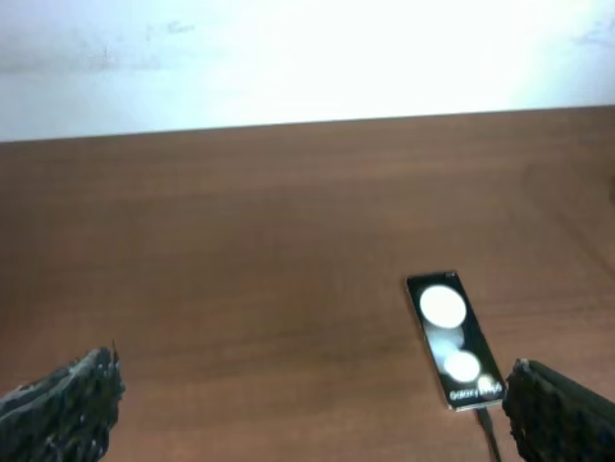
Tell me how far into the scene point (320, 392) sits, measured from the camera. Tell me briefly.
0.444 m, roughly.
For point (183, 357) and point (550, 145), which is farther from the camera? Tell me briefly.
Point (550, 145), I'd say.
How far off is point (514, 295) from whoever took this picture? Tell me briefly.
It's roughly 0.520 m from the lens.
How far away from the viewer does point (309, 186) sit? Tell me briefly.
That's 0.626 m.
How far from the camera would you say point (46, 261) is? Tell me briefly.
0.534 m, roughly.
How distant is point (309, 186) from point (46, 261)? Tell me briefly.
Around 0.360 m, point to point.
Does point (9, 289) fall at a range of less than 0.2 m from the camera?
Nope
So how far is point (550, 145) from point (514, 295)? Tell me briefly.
approx 0.334 m
